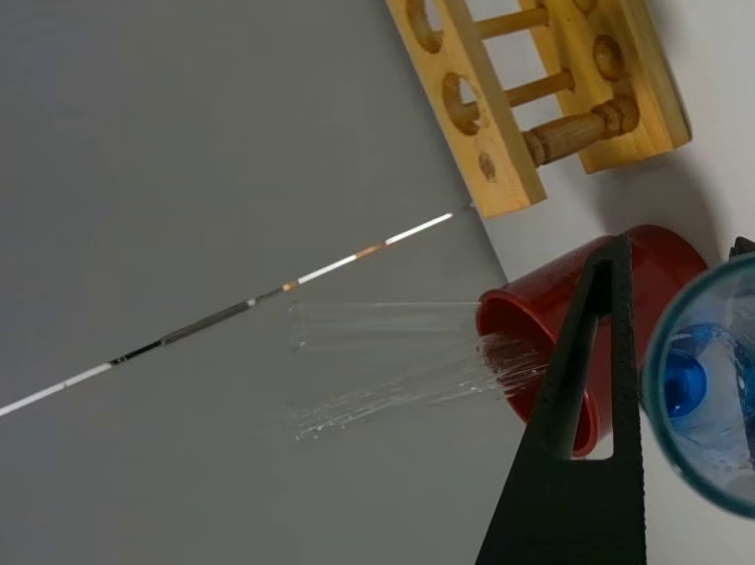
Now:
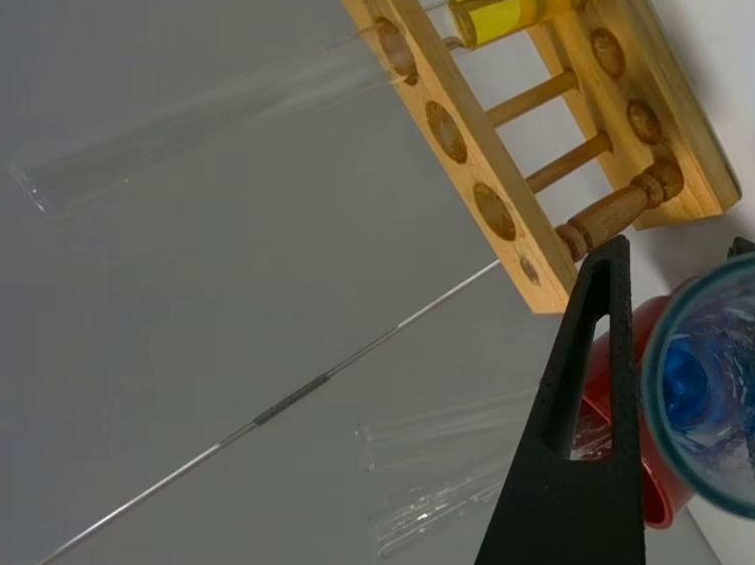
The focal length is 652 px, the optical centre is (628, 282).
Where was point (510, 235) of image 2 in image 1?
[472, 132]
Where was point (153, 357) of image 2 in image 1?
[58, 256]
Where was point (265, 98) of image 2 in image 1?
[221, 14]
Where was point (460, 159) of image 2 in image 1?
[433, 50]
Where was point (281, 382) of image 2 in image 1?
[197, 304]
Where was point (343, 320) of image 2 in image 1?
[273, 250]
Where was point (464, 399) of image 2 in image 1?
[389, 351]
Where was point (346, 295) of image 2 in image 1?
[279, 225]
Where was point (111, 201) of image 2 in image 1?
[35, 85]
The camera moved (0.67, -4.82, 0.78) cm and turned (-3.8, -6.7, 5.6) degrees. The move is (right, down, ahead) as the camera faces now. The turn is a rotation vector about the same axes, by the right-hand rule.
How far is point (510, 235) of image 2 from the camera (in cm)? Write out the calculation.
In image 1: (472, 132)
Lens distortion: small
Without the rotation = (472, 132) rotated by (3.8, 6.7, -5.6) degrees = (533, 102)
Parallax in y = 102 − 235 = -133 px
Pixels from centre = 102 − 282 = -180 px
Depth = (focal length × move down − pixels from centre × move ahead) / parallax = (652 × (-4.82) − (-180) × 0.78) / (-133) = (-3142.64 − (-140.4)) / (-133) = -3002.24 / (-133) = 22.6 cm
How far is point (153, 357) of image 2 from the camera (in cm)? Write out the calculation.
In image 1: (58, 256)
Lens distortion: too large to triangulate
Depth ≈ 33.4 cm
